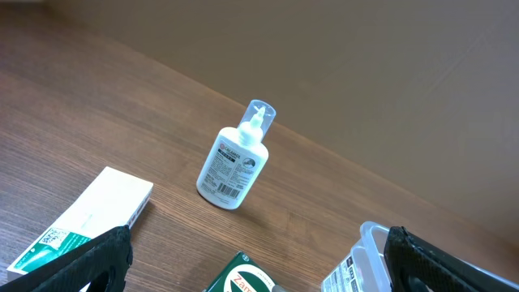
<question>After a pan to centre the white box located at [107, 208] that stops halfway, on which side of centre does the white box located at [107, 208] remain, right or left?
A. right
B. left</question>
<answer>B</answer>
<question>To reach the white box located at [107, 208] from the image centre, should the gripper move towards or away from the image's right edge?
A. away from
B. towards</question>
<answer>A</answer>
